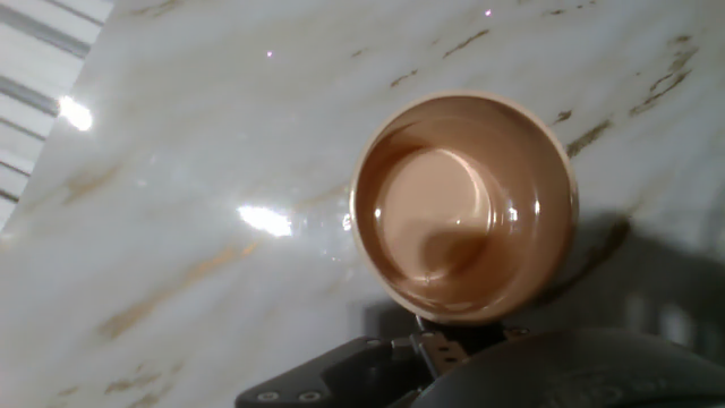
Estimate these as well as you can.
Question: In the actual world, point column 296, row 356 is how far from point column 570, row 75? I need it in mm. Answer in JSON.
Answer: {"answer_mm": 278}

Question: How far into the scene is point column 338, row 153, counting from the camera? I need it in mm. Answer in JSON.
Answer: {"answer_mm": 357}

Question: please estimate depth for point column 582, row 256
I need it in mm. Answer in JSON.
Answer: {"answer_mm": 367}

